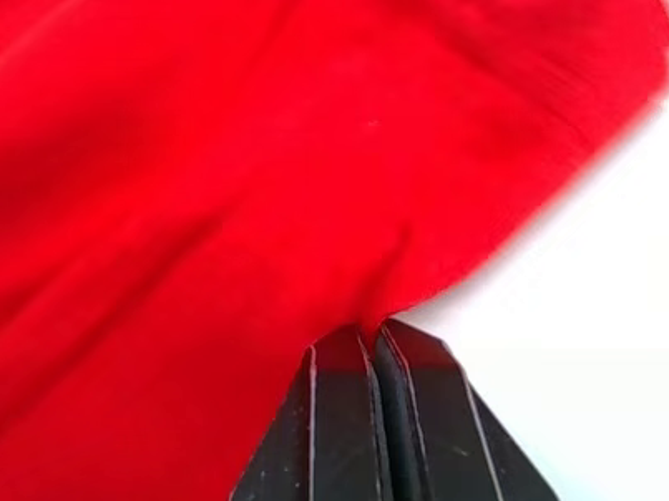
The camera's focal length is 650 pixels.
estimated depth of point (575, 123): 0.100 m
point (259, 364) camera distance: 0.097 m
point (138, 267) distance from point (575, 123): 0.072 m
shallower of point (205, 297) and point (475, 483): point (475, 483)
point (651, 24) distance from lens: 0.106 m
